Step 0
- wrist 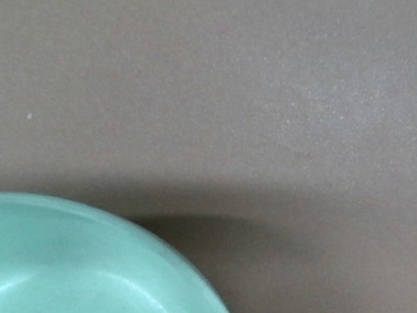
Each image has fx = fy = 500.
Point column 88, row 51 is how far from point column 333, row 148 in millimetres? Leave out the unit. 93
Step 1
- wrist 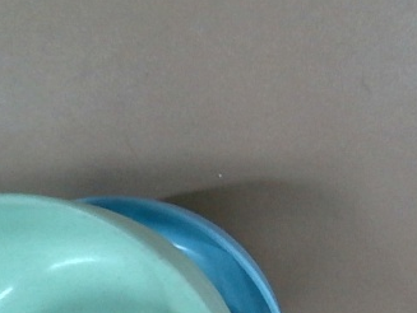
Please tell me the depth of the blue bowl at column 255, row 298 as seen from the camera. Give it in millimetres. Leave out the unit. 201
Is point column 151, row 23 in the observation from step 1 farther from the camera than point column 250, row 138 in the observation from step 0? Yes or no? yes
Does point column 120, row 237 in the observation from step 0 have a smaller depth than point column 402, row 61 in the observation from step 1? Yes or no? yes
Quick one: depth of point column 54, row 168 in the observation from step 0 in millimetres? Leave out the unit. 186
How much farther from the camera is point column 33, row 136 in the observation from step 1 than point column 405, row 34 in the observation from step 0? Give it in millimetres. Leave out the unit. 74
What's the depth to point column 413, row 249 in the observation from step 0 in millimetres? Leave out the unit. 171
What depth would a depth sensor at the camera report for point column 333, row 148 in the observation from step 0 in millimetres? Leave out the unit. 175
